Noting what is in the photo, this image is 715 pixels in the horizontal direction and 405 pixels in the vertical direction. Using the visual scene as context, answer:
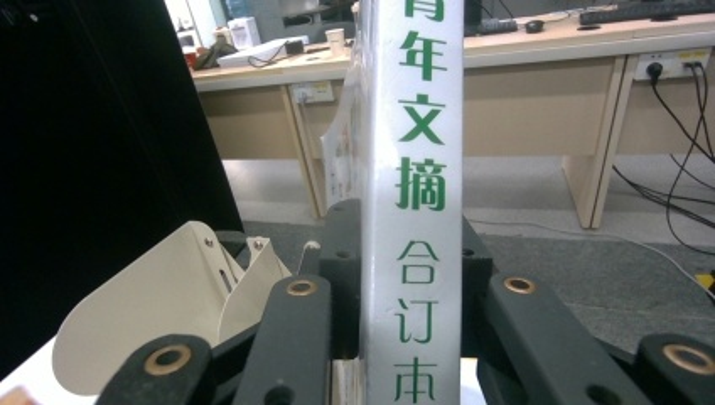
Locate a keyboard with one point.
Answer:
(641, 9)

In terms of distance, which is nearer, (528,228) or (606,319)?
(606,319)

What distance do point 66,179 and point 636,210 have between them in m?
2.154

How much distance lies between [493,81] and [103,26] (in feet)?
4.253

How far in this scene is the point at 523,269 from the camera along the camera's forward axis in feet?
4.455

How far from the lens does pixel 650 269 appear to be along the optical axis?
1.254 meters

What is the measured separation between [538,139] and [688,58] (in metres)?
0.454

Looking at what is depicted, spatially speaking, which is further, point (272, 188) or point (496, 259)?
point (272, 188)

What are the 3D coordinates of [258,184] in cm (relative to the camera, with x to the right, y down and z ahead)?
(-61.0, -11.3, 227.7)

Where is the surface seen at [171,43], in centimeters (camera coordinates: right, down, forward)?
(-60.1, -51.6, 117.6)

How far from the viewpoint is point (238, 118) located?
1.655 m

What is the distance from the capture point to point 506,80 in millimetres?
1270

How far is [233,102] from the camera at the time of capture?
1612 mm

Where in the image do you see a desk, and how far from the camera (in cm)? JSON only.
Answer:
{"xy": [540, 51], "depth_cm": 117.8}

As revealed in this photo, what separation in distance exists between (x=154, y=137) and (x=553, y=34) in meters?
1.456

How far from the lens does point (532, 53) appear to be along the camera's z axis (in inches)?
46.74

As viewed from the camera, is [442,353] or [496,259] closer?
[442,353]

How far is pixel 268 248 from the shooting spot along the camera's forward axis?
305 mm

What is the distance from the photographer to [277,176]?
233.0 centimetres
